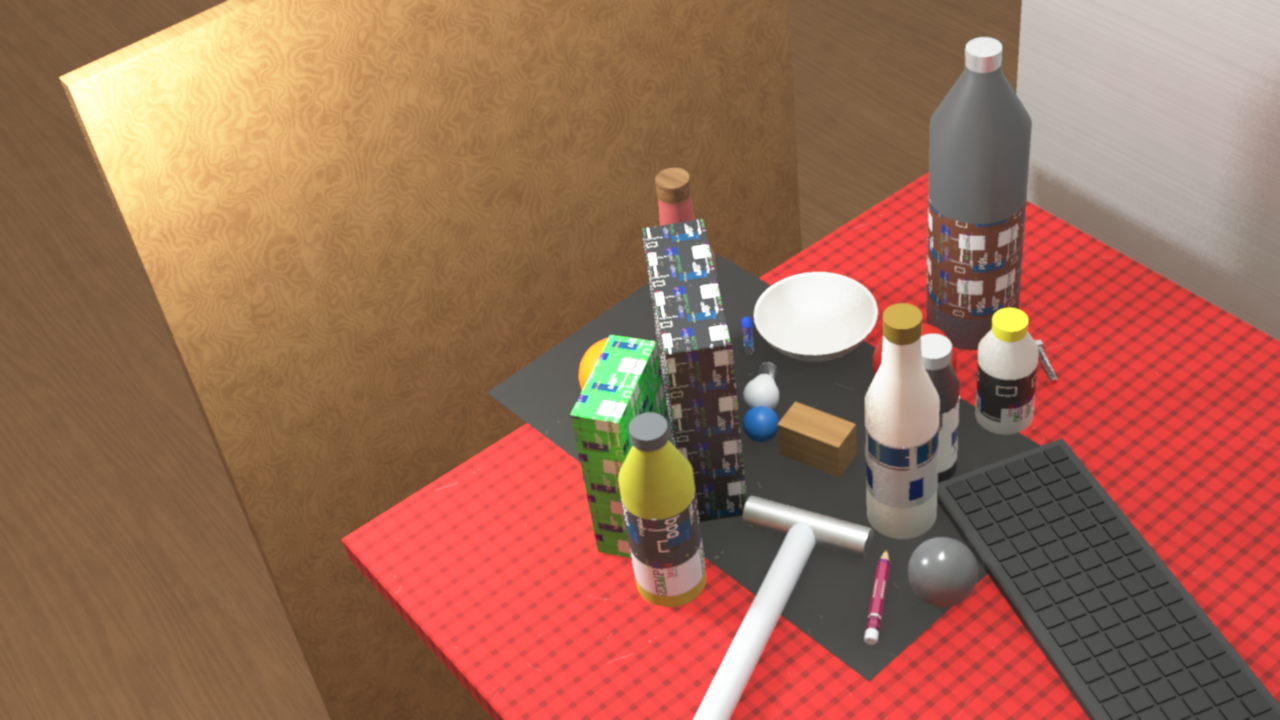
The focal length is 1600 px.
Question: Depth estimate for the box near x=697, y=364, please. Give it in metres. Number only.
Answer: 1.28

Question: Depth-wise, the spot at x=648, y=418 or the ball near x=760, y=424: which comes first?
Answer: spot at x=648, y=418

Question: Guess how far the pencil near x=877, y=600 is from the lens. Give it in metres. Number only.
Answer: 1.32

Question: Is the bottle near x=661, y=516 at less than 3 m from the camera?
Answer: Yes

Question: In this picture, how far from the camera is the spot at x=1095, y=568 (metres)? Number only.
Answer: 1.31

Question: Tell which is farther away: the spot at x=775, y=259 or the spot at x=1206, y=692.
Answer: spot at x=775, y=259

